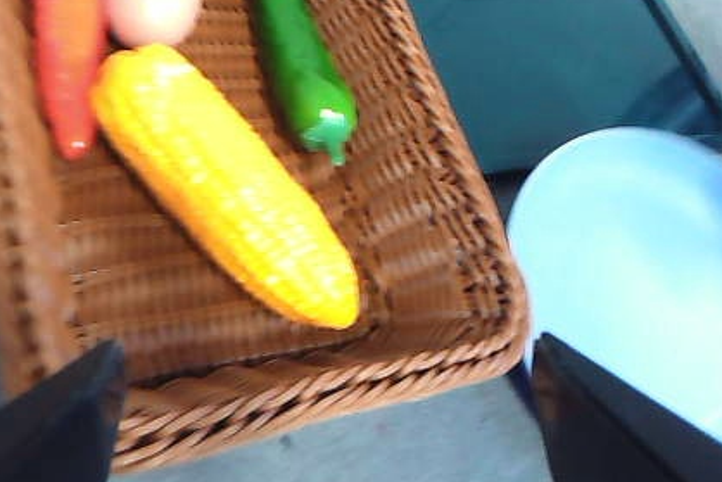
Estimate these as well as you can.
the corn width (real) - 0.045 metres
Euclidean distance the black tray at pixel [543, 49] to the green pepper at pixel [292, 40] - 0.212 metres
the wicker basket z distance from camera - 0.238 metres
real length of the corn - 0.141 metres
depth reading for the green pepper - 0.373 metres
